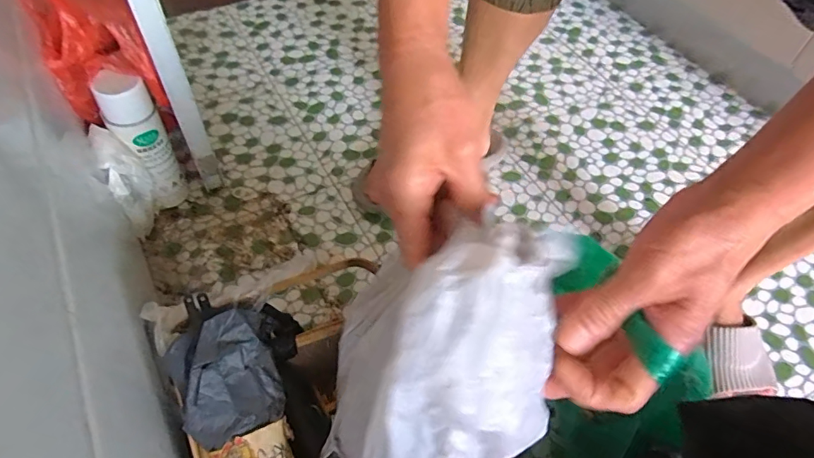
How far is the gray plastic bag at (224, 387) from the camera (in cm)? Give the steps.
Opposite edges: (207, 318), (242, 435)
Real size ≈ 11.1 cm
Size in pixels = √((242 - 207)² + (435 - 318)²) = 122 px
Focal length ≈ 490 px
Distance from the camera = focal length · real size / size in pixels = 490 · 11.1 / 122 = 44.6 cm
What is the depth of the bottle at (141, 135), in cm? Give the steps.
Opposite edges: (109, 70), (172, 208)
Real size ≈ 20.8 cm
Size in pixels = √((172 - 109)² + (208 - 70)²) = 152 px
Distance from the camera = focal length · real size / size in pixels = 490 · 20.8 / 152 = 67.1 cm
